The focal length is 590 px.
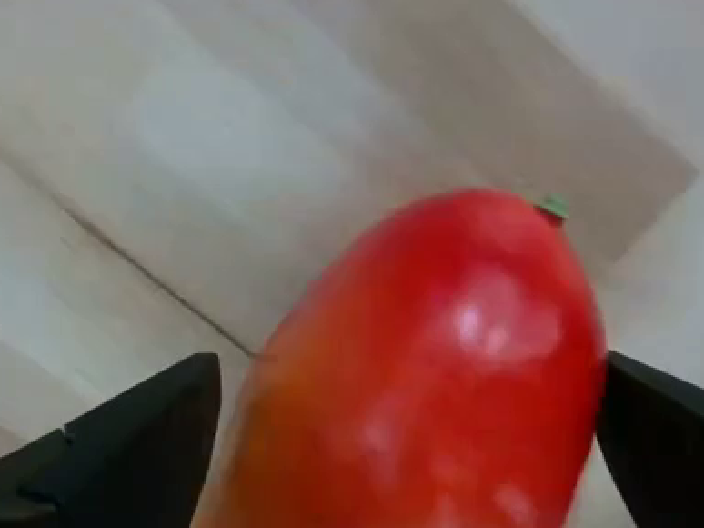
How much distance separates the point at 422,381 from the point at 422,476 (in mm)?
14

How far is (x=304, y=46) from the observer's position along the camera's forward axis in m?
0.13

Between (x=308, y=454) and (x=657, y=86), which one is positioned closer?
(x=308, y=454)

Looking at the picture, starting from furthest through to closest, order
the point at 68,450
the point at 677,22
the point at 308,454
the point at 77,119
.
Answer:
the point at 77,119 > the point at 677,22 > the point at 308,454 > the point at 68,450

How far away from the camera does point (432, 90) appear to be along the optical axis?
0.13 m

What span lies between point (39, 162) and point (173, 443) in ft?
0.33

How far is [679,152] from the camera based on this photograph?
128 millimetres

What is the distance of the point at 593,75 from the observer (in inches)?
4.98

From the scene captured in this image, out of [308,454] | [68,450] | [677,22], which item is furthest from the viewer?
[677,22]

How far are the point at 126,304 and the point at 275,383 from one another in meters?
0.08

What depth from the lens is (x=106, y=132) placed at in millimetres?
146

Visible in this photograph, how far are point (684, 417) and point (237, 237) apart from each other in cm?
10.6

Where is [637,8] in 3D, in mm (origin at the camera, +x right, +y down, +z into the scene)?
(59, -52, 122)

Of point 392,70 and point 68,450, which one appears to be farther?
point 392,70

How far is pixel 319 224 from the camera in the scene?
145 millimetres

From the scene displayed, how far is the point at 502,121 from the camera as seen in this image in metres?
0.13

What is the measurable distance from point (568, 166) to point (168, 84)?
0.09 meters

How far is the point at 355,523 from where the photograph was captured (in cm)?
8.6

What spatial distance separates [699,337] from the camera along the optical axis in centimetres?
13.9

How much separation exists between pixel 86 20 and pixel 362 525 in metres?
0.12

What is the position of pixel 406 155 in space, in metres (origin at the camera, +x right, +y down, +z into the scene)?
(0.013, -0.025, 0.137)

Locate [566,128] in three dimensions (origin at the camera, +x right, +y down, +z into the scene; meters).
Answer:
(0.047, -0.030, 0.130)
